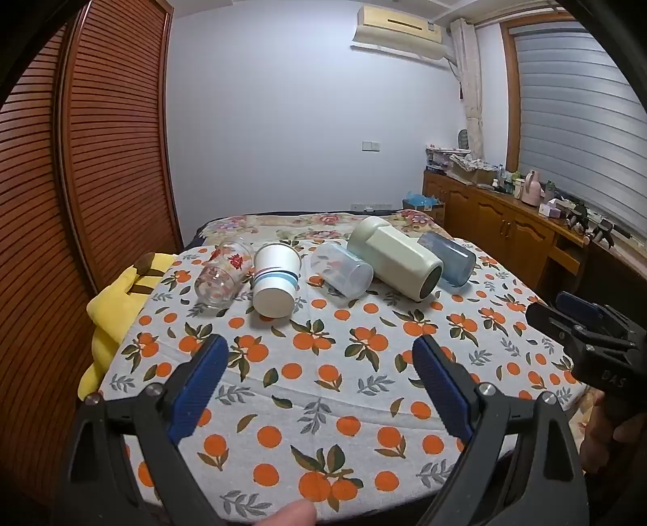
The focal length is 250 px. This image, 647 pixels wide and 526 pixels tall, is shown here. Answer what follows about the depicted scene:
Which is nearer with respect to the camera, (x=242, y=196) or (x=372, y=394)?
(x=372, y=394)

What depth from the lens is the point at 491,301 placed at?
33.8 centimetres

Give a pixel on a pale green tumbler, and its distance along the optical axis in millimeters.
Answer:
(394, 259), 330 millimeters

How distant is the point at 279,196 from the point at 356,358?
6.943 feet

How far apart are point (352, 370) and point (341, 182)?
7.149 feet

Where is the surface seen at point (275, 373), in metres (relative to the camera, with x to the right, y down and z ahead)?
(-0.046, 0.105, 0.232)

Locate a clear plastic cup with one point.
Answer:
[342,272]

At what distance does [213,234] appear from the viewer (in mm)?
1213

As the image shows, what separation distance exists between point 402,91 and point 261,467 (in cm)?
262.1

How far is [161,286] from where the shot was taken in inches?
13.76

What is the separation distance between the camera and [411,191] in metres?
2.358

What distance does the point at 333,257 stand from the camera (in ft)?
1.140

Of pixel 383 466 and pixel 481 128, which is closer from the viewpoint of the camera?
pixel 383 466

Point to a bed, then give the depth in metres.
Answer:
[409, 226], 1.377 metres

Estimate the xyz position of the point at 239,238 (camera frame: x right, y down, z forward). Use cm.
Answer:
(-39.9, -15.1, 116.5)

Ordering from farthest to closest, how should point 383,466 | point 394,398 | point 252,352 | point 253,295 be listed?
point 253,295
point 252,352
point 394,398
point 383,466

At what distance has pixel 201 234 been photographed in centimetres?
122.4

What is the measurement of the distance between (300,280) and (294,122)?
197.4 centimetres

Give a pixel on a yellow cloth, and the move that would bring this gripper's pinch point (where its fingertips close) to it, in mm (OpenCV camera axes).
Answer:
(117, 307), offset (-434, 47, 264)

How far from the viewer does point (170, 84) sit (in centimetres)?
144.5

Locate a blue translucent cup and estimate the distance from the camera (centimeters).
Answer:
(449, 259), 36.6 centimeters

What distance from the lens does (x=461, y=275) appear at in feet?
1.155
